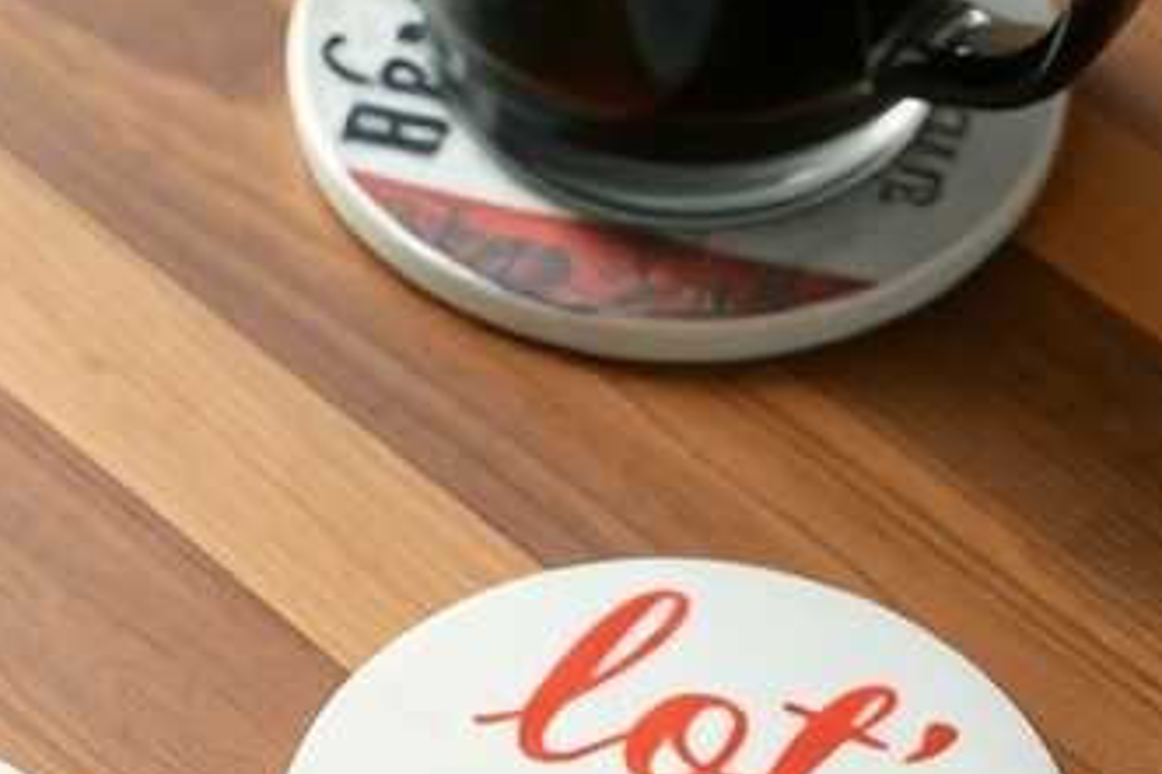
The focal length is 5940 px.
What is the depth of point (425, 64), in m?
0.803
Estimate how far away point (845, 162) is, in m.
0.783
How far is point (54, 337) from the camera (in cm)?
77.5
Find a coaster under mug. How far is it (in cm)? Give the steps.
Location: (610, 257)
Edge pixels: (295, 120), (1006, 239)
Apparent span = √((1006 - 295)² + (239 - 120)²) = 721 px
True span ≈ 9.5 cm
Distance = focal length · true span / apparent span = 5940 · 9.5 / 721 = 78.3 cm
